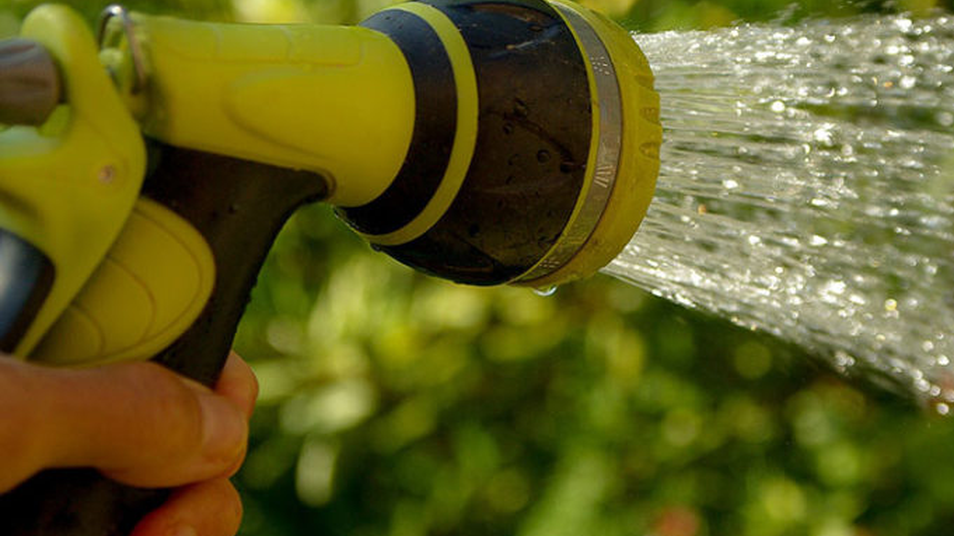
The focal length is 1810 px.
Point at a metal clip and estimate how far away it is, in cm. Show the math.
Pixel: (129, 38)
Endpoints: (108, 6), (144, 87)
Span in pixels = √((144 − 108)² + (87 − 6)²) = 89 px
Real span ≈ 1.6 cm
Distance = focal length × real span / span in pixels = 1810 × 1.6 / 89 = 32.5 cm
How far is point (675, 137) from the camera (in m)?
0.435
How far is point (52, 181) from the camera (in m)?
0.306
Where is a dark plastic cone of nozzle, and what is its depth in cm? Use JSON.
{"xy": [507, 137], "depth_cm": 35.1}
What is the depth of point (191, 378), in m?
0.329
